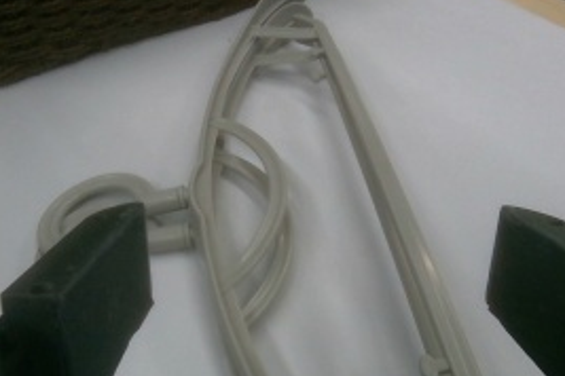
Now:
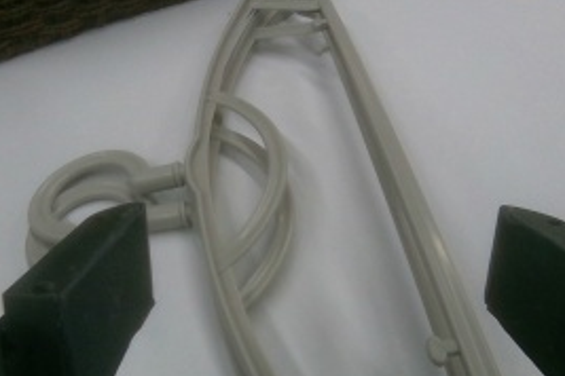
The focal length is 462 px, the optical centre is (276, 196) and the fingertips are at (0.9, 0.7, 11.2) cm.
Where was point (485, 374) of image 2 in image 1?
out of view
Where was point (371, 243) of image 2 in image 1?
[366, 265]
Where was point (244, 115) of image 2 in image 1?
[245, 139]
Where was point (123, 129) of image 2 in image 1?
[129, 153]
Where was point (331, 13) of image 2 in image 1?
[327, 42]
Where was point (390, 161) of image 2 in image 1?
[385, 187]
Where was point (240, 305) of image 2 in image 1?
[242, 323]
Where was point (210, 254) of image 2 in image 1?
[213, 274]
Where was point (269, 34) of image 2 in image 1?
[269, 61]
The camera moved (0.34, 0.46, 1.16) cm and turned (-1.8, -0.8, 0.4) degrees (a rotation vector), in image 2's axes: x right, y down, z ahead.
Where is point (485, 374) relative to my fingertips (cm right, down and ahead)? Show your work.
Match in image 1: out of view, so can't triangulate
Estimated depth ≈ 16.0 cm
Right of the camera = (x - centre x) · depth / focal length = (485 - 276) · 16.0 / 462 = 7.2 cm
Down from the camera = (y - centre y) · depth / focal length = (374 - 196) · 16.0 / 462 = 6.2 cm
Offset = (right, down, depth) - fingertips = (7.2, 6.2, 16.0) - (0.9, 0.7, 11.2) = (6.3, 5.5, 4.8) cm
Between the fingers? no
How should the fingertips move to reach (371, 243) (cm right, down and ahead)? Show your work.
Match in image 1: (366, 265)
Lens distortion: small
Corrected for the turn = (366, 265) rotated by (1.8, 0.8, -0.4) degrees = (373, 250)
Disparity in y = 250 - 243 = 7 px, too small to triangulate
Estimated depth ≈ 22.9 cm
Right of the camera = (x - centre x) · depth / focal length = (371 - 276) · 22.9 / 462 = 4.7 cm
Down from the camera = (y - centre y) · depth / focal length = (243 - 196) · 22.9 / 462 = 2.3 cm
Offset = (right, down, depth) - fingertips = (4.7, 2.3, 22.9) - (0.9, 0.7, 11.2) = (3.8, 1.6, 11.7) cm
Between the fingers? no
